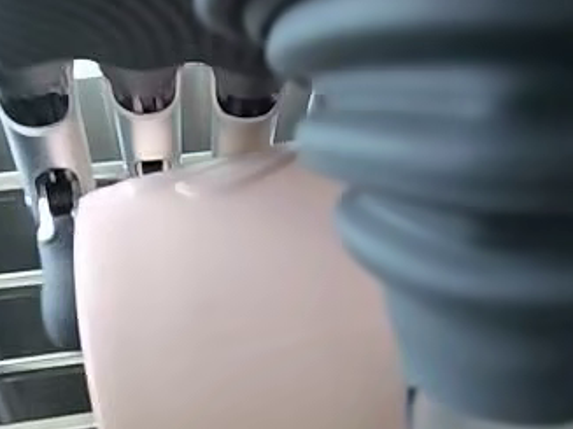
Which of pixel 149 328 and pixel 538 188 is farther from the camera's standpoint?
pixel 149 328

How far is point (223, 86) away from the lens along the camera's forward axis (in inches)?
5.74

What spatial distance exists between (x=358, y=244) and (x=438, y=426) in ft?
0.09

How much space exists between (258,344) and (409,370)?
0.02 m

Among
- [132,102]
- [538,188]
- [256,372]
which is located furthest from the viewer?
[132,102]

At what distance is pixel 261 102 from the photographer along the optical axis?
0.490 ft

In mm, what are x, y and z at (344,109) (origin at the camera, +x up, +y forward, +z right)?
(11, 65, 6)

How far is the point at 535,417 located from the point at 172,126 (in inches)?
5.02

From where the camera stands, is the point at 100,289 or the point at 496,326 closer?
the point at 496,326

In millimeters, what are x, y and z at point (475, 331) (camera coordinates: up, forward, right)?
(-13, 62, 21)

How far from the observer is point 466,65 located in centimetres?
5.3

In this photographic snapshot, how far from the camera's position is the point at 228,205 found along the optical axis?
0.309ft

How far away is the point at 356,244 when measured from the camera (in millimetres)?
70

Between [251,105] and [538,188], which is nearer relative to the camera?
[538,188]

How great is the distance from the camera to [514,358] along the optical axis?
63 mm

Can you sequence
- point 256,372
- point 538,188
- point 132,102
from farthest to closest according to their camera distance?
point 132,102
point 256,372
point 538,188

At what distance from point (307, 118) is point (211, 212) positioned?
2.9cm

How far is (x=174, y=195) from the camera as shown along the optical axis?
0.10 meters

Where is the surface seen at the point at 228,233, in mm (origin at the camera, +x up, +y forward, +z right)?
(-3, 91, -10)

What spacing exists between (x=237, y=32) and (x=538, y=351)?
51 millimetres

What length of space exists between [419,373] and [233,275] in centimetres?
3.3

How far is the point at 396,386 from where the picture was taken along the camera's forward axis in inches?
3.33

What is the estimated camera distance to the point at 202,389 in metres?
0.08
